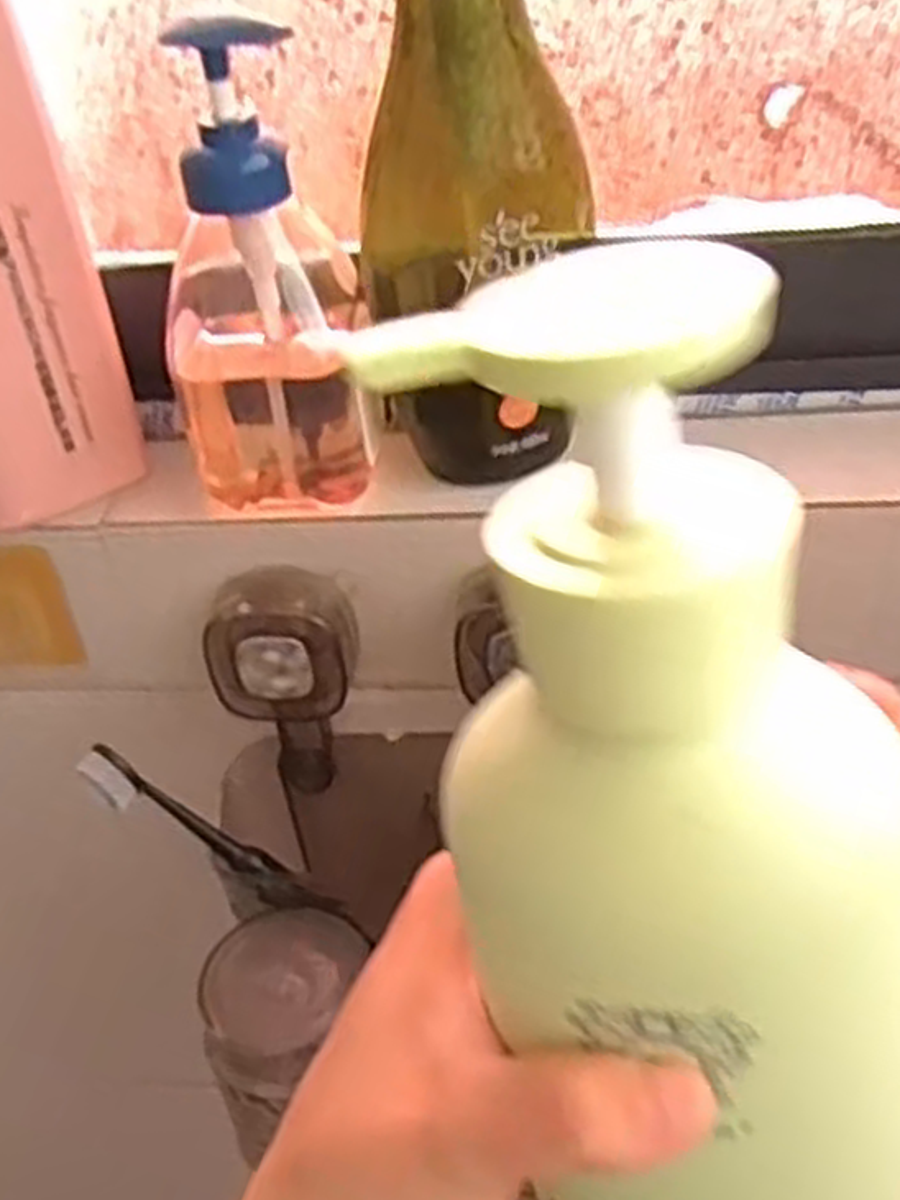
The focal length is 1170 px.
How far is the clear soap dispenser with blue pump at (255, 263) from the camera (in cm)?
41.9
